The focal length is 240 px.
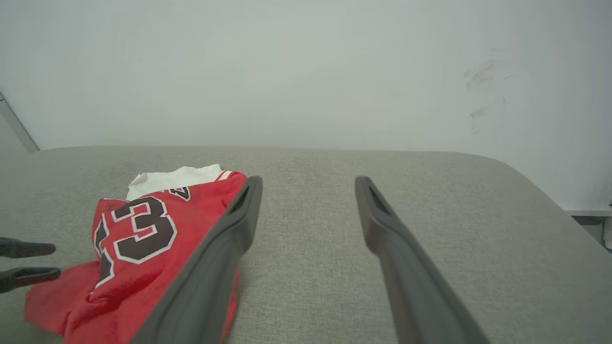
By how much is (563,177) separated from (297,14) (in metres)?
0.861

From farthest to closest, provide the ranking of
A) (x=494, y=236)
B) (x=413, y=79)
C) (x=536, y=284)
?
1. (x=413, y=79)
2. (x=494, y=236)
3. (x=536, y=284)

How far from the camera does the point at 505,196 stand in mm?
334

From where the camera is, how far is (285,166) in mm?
402

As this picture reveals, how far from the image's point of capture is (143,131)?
70.3 centimetres

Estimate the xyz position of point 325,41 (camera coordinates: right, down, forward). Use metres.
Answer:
(0.049, -0.289, 0.525)

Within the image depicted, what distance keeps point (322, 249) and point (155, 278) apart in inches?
6.15

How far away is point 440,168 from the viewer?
396 millimetres

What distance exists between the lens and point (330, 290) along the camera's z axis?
21.8 centimetres

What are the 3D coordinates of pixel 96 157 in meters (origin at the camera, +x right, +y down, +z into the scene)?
(-0.431, -0.024, 0.470)

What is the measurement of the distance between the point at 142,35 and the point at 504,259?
0.808 m

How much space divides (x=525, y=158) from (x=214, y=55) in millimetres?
869

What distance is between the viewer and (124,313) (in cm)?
16.0

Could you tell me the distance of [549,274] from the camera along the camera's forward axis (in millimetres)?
227

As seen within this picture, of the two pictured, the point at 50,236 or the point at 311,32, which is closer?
the point at 50,236

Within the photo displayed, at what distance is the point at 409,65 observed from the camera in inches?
21.00

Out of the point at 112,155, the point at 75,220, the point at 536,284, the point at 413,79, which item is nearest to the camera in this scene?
the point at 536,284

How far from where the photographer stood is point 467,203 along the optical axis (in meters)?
0.319

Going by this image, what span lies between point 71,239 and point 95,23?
0.574 m

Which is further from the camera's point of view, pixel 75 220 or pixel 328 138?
pixel 328 138

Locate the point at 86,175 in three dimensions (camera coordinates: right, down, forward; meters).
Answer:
(-0.387, 0.011, 0.401)

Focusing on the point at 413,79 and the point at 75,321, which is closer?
the point at 75,321

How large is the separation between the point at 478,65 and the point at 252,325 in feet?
2.167
